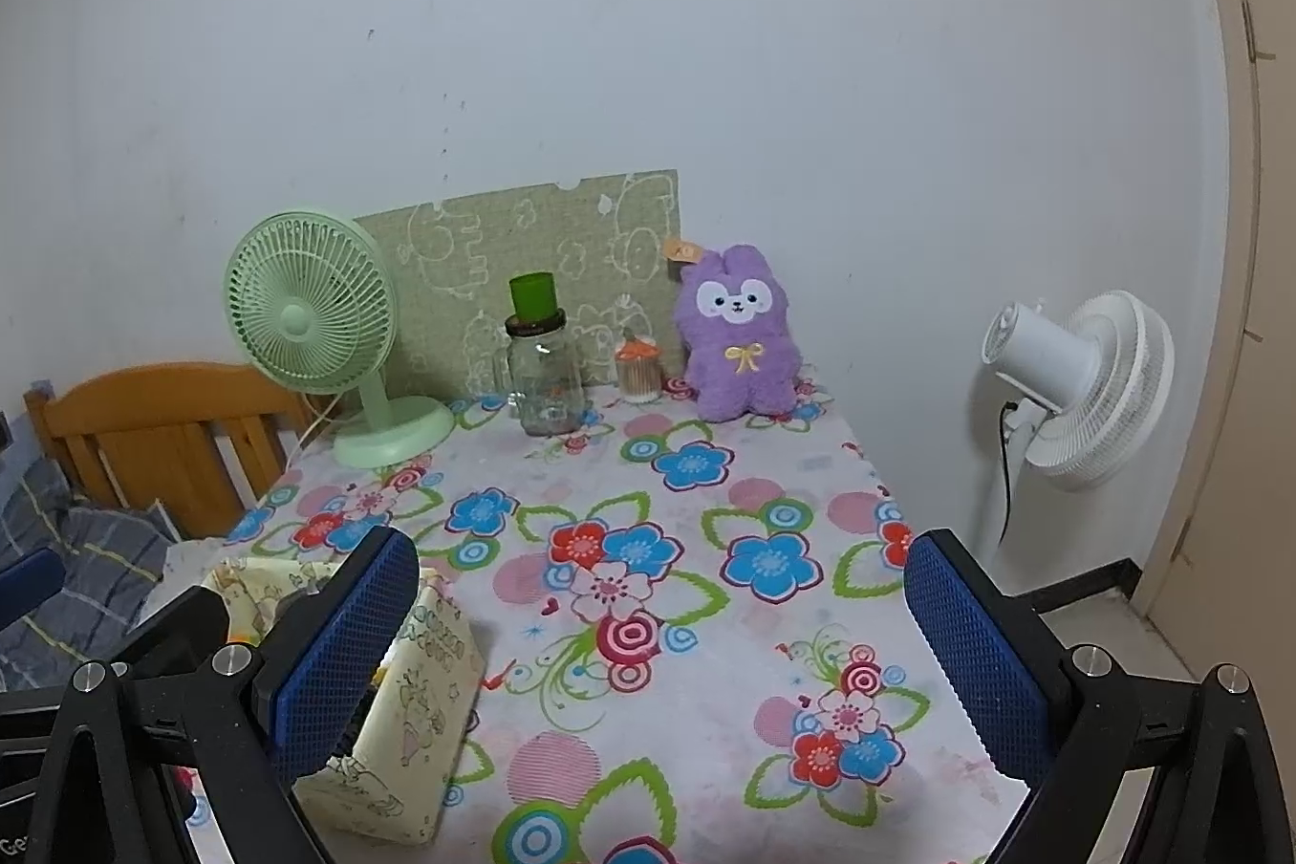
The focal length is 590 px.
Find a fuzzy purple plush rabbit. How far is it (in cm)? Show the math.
Location: (730, 312)
Edge pixels: (688, 345), (787, 323)
Span in the image = sqrt((787 - 688)^2 + (345 - 323)^2) = 101 px
True span: about 12.2 cm
Depth = focal length * true span / span in the image = 590 * 12.2 / 101 = 71.3 cm
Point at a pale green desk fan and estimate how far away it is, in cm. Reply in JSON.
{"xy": [311, 303], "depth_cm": 54.1}
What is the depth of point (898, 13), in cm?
65.1
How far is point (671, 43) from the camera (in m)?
0.669
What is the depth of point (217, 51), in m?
0.614
